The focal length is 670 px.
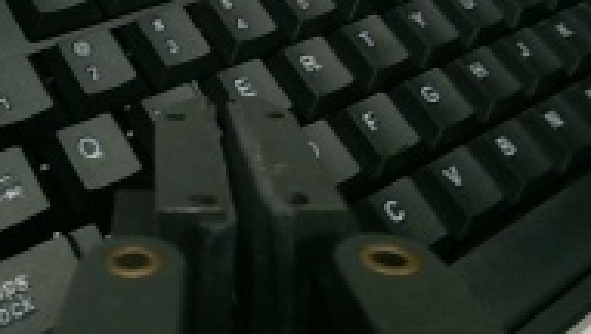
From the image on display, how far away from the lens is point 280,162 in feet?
0.290

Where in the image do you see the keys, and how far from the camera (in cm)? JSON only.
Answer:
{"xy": [437, 10], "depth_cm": 18.1}

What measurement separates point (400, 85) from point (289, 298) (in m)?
0.094

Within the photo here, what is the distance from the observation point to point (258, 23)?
6.06 inches

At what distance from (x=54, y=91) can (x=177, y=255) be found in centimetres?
7.5

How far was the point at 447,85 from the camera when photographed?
168 mm

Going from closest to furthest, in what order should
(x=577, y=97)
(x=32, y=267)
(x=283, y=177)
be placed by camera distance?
1. (x=283, y=177)
2. (x=32, y=267)
3. (x=577, y=97)

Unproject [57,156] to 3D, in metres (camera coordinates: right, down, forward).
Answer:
(-0.045, -0.002, 0.122)

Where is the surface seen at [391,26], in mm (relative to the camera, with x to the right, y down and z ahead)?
(24, -36, 178)

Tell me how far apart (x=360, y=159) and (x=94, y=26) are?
0.213ft

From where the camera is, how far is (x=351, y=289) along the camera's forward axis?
0.226 ft

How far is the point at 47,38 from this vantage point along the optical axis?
0.446ft

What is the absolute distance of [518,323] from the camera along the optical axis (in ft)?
0.483

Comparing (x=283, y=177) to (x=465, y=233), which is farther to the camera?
(x=465, y=233)

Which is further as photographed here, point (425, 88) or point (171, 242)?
point (425, 88)

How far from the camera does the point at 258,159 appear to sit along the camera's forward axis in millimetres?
89

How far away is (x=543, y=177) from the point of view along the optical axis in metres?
0.167

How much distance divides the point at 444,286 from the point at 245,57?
0.094m
